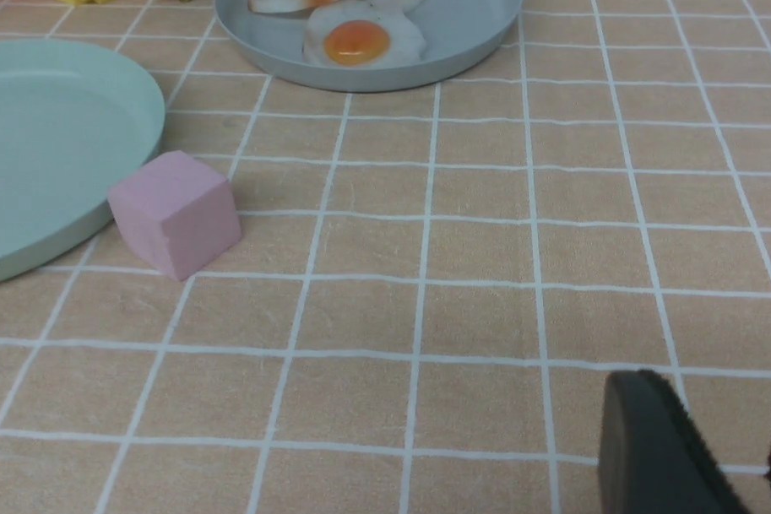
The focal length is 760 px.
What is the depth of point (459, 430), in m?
0.265
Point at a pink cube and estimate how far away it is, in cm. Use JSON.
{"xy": [173, 205], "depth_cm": 30.0}
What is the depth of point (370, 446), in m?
0.260
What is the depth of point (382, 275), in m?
0.318
